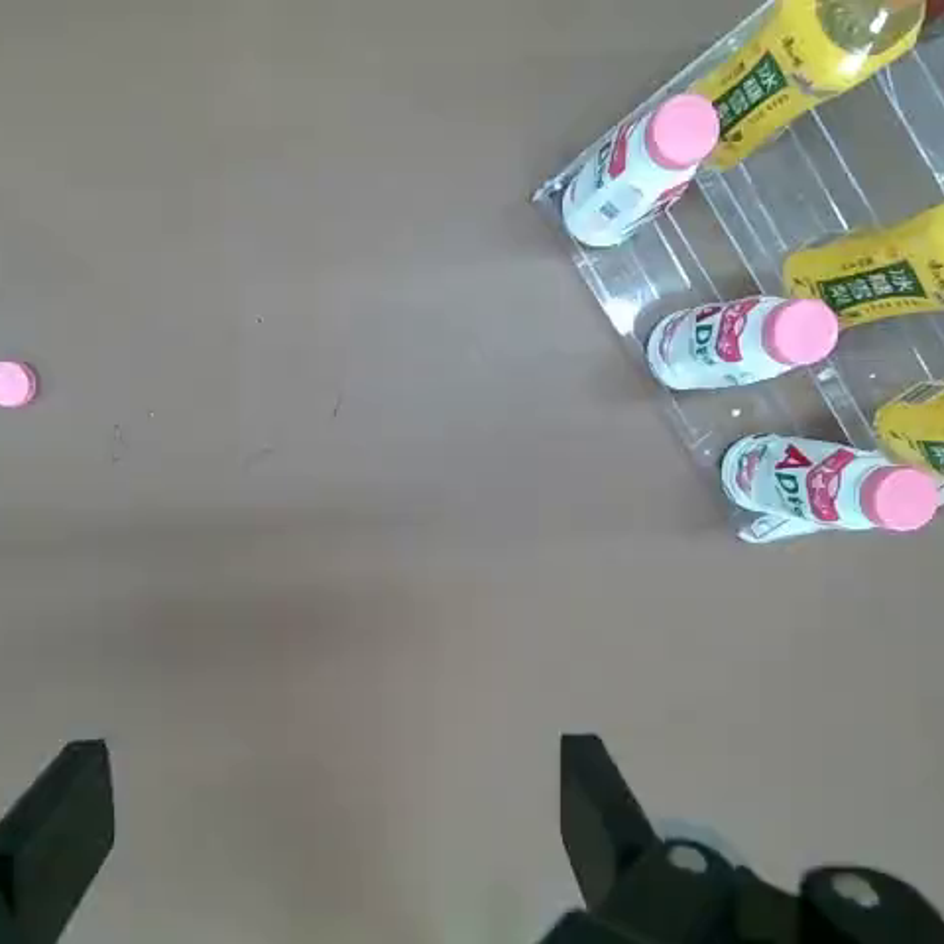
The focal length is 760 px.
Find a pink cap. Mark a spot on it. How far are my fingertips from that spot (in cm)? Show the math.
Where the fingertips would meet: pixel (342, 742), depth ~ 15.6 cm
Pink cap: pixel (681, 136), depth ~ 44.6 cm
Forward = object depth - fingertip depth = 44.6 - 15.6 = 29.0 cm
Right of the fingertips ~ 18.4 cm
Down from the fingertips ~ -25.5 cm
Straight-line distance = sqrt(forward**2 + right**2 + down**2) = sqrt(29.0**2 + 18.4**2 + (-25.5)**2) = 42.8 cm
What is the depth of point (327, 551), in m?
0.677
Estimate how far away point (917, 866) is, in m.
0.701
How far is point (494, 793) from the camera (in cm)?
69.9
